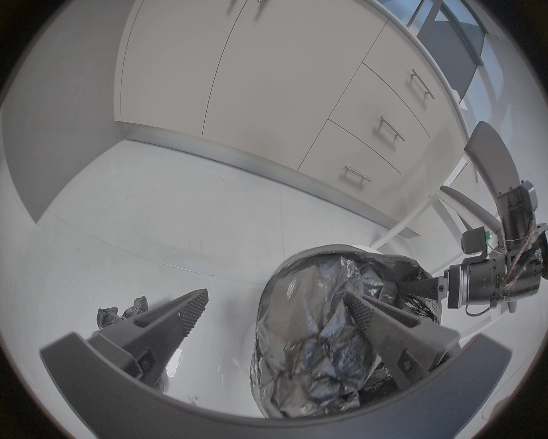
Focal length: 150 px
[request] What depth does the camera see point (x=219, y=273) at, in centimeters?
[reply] Maybe 31.0 centimetres.
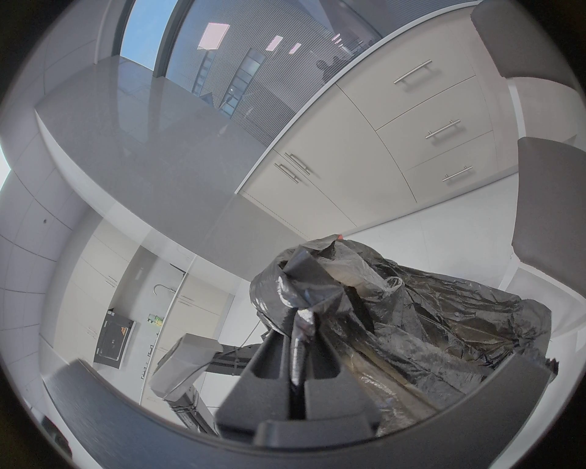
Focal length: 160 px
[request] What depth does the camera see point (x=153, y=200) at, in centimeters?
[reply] Maybe 62.7 centimetres.
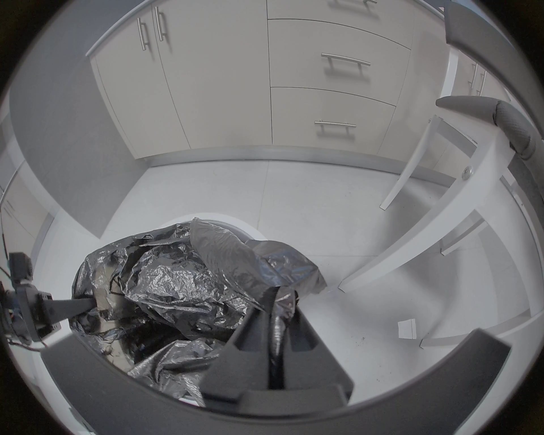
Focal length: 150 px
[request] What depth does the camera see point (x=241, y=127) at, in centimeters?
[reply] Maybe 50.0 centimetres.
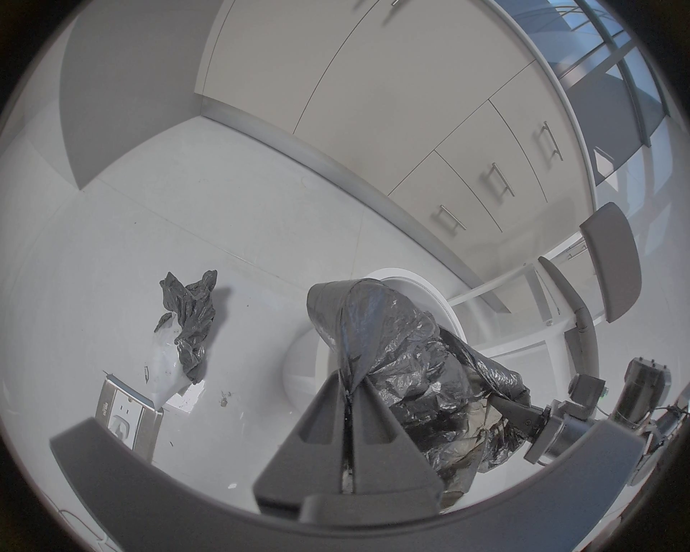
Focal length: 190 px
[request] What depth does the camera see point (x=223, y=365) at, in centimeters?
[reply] Maybe 26.5 centimetres.
